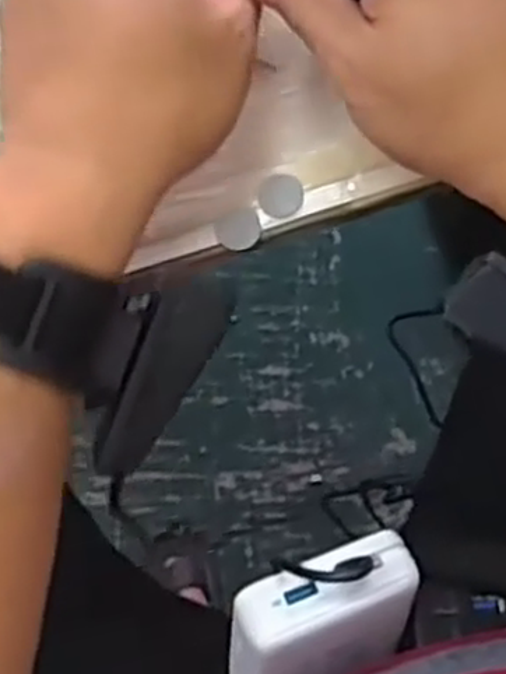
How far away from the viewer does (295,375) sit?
111.9 centimetres

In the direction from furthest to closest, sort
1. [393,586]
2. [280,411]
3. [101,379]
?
1. [280,411]
2. [393,586]
3. [101,379]

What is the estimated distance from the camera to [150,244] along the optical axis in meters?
0.380

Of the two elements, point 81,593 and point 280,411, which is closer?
point 81,593

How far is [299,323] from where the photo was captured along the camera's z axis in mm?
1130

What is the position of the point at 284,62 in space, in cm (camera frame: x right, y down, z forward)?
(1.2, -11.3, 38.6)

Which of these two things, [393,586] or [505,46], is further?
[393,586]

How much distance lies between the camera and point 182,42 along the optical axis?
310 millimetres

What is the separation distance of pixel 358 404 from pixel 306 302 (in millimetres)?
133

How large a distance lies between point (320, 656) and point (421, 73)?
8.84 inches

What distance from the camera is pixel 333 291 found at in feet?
3.691

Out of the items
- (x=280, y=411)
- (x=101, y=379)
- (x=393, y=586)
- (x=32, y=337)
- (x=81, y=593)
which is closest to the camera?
(x=32, y=337)

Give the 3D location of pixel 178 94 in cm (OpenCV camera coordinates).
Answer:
(-2.5, -7.9, 31.2)

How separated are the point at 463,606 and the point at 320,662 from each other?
0.213ft

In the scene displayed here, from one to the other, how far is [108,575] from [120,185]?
38.6 centimetres

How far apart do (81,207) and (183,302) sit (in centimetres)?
6.0

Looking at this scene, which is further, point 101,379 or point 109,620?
point 109,620

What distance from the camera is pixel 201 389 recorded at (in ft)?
3.710

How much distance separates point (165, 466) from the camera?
1.120 m

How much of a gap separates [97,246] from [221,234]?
0.270ft

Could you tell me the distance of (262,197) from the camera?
1.245ft

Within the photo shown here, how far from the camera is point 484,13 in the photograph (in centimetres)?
29.6

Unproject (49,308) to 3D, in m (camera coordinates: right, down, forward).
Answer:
(-0.060, -0.009, 0.296)
